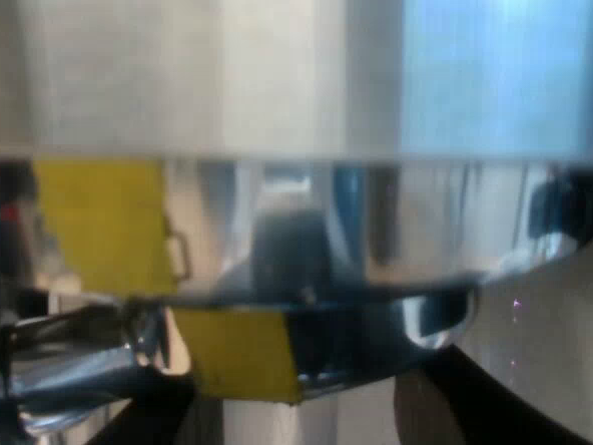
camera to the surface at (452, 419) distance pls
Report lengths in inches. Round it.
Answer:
3 in
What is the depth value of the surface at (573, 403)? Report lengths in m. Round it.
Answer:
0.16 m
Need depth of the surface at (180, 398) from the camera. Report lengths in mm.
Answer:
82 mm
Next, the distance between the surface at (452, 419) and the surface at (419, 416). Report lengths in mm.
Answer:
18 mm
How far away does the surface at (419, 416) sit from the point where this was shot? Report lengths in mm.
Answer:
93 mm
